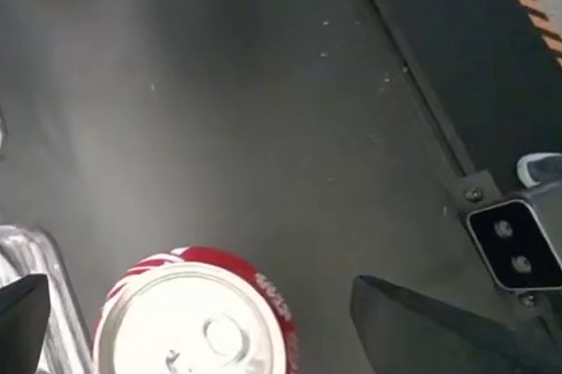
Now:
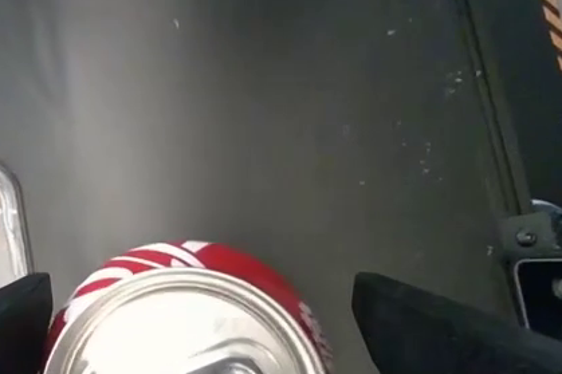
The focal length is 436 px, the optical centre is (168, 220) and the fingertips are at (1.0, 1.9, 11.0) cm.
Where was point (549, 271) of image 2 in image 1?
[490, 216]
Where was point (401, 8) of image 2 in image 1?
[329, 34]
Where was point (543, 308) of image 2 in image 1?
[496, 248]
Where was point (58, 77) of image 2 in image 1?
[66, 149]
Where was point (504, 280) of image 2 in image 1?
[464, 233]
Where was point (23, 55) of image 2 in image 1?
[36, 138]
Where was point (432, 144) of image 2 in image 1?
[378, 134]
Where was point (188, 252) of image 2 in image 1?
[174, 255]
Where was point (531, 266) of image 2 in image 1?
[478, 215]
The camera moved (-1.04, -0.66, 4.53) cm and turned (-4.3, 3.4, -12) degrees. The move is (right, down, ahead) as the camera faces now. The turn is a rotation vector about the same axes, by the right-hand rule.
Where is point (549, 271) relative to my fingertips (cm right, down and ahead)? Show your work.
In image 1: (490, 216)
Lens distortion: small
Without the rotation = (490, 216) rotated by (4.3, -3.4, 12) degrees = (449, 246)
Parallax in x = 449 − 549 = -100 px
Pixels from centre = 449 − 168 = 281 px
Depth = (focal length × move right − pixels from centre × move ahead) / parallax = (436 × (-1.04) − 281 × 4.53) / (-100) = (-453.44 − 1272.93) / (-100) = -1726.37 / (-100) = 17.3 cm
Right of the camera ≈ 15.3 cm
Down from the camera ≈ 2.0 cm
Offset = (right, down, depth) − fingertips = (15.3, 2.0, 17.3) − (1.0, 1.9, 11.0) = (14.3, 0.1, 6.3) cm
Would the fingertips close on that exact spot? no
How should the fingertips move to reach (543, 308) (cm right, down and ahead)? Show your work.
In image 1: (496, 248)
Lens distortion: small
Without the rotation = (496, 248) rotated by (4.3, -3.4, 12) degrees = (446, 277)
Parallax in x = 446 − 543 = -97 px
Pixels from centre = 446 − 168 = 278 px
Depth = (focal length × move right − pixels from centre × move ahead) / parallax = (436 × (-1.04) − 278 × 4.53) / (-97) = (-453.44 − 1259.34) / (-97) = -1712.78 / (-97) = 17.7 cm
Right of the camera ≈ 15.5 cm
Down from the camera ≈ 3.6 cm
Offset = (right, down, depth) − fingertips = (15.5, 3.6, 17.7) − (1.0, 1.9, 11.0) = (14.5, 1.7, 6.7) cm
Would the fingertips close on that exact spot? no
